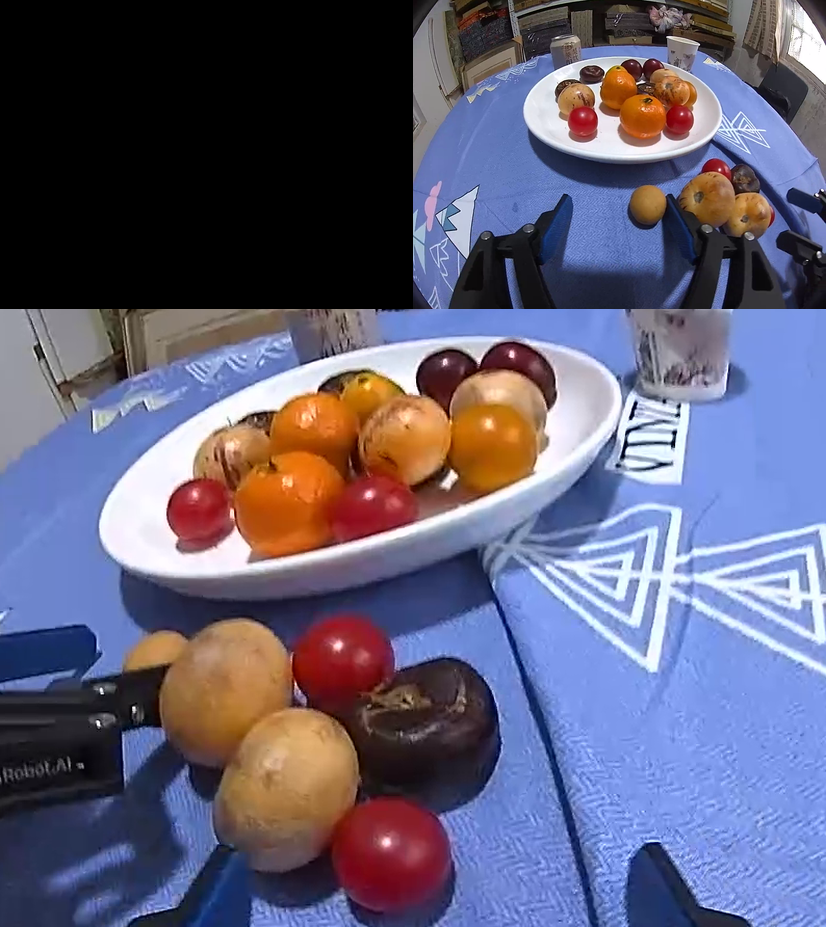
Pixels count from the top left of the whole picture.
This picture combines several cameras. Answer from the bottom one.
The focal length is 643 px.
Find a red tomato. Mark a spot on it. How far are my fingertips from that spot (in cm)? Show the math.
Where the fingertips would meet: pixel (447, 865), depth ≈ 12.9 cm
Red tomato: pixel (391, 851), depth ≈ 13.5 cm
Forward = object depth - fingertip depth = 13.5 - 12.9 = 0.6 cm
Right of the fingertips ≈ -1.2 cm
Down from the fingertips ≈ -0.1 cm
Total distance = √(forward² + right² + down²) = √(0.6² + (-1.2)² + (-0.1)²) = 1.3 cm
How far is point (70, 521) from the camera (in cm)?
38.2
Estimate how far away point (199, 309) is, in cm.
126.3
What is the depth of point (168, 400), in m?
0.545
